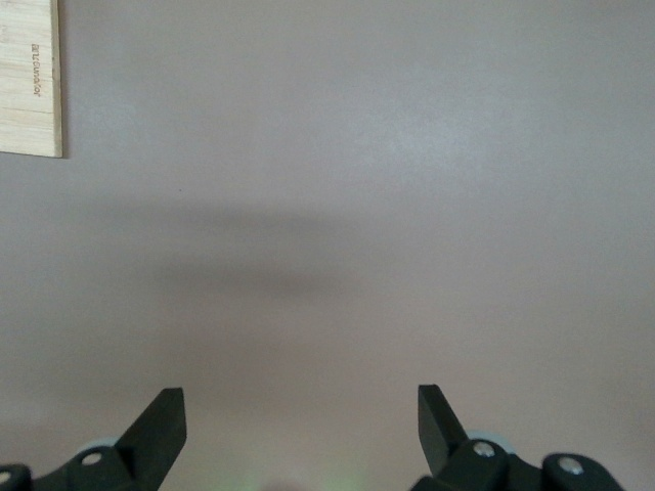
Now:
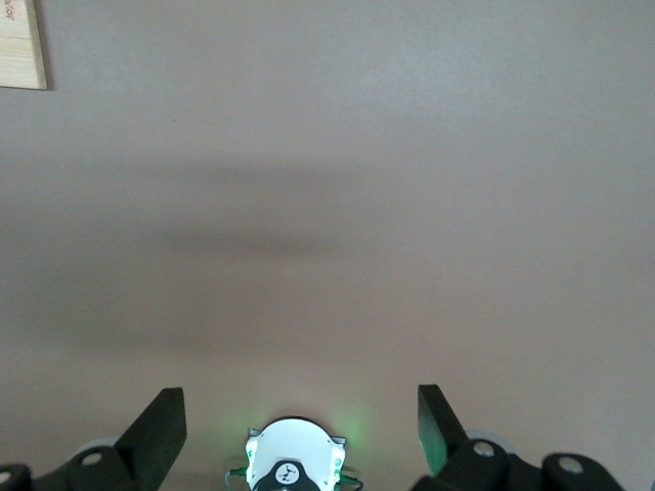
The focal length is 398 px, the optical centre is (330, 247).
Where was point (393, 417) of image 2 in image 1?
out of view
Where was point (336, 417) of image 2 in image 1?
out of view
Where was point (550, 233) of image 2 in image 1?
[543, 306]
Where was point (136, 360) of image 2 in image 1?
[124, 425]
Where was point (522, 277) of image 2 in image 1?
[518, 349]
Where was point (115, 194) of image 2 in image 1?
[117, 257]
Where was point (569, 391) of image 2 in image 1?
hidden
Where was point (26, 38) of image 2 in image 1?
[49, 112]
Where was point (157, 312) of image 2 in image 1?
[149, 375]
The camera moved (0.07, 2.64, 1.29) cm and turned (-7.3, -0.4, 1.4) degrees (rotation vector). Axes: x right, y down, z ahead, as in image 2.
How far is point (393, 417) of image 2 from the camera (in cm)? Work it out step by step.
Same point in image 1: out of view, so can't triangulate
Depth ≈ 71.8 cm
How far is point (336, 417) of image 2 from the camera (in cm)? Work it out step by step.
Same point in image 1: out of view, so can't triangulate
Depth ≈ 72.6 cm
